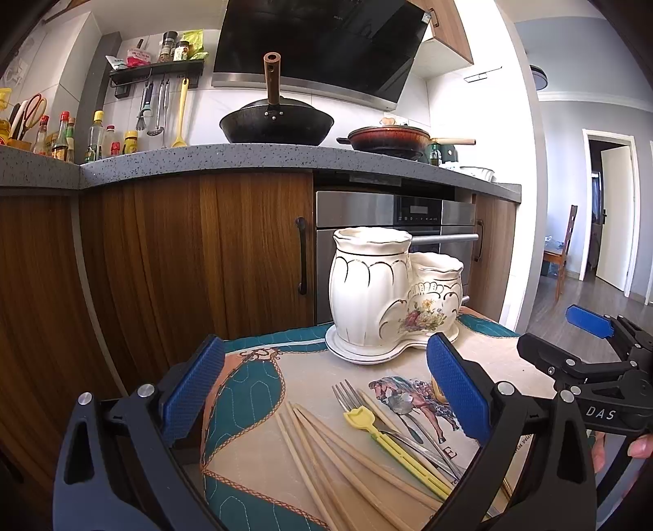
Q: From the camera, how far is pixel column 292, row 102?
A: 58.2cm.
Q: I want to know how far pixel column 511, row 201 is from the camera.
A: 86.1cm.
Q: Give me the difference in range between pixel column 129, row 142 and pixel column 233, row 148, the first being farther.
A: 25.5cm.
